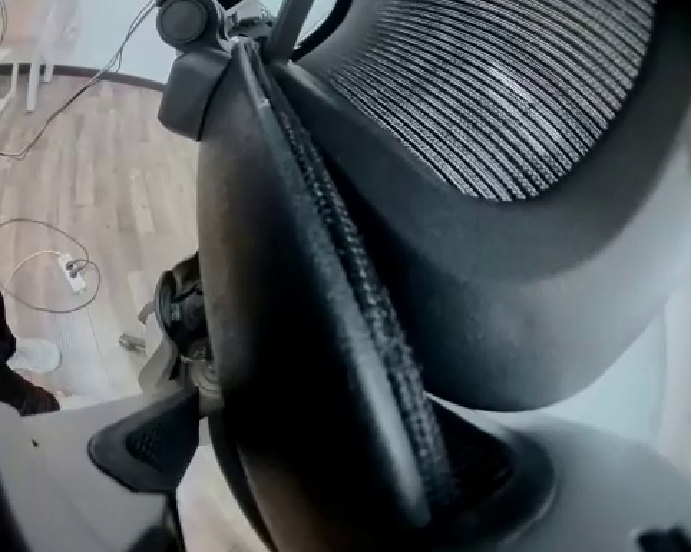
For the surface at (x=156, y=151) and the surface at (x=152, y=208), how much farther from the camera is the first? (in cm) Format: JSON
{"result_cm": 13.9}

How far into the scene is the surface at (x=132, y=197), counting from the camera? (in cm) Format: JSON
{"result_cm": 75.8}

Tell me how far it is between the surface at (x=109, y=313) and the surface at (x=152, y=208). (in cm) Format: JSON
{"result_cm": 61.1}

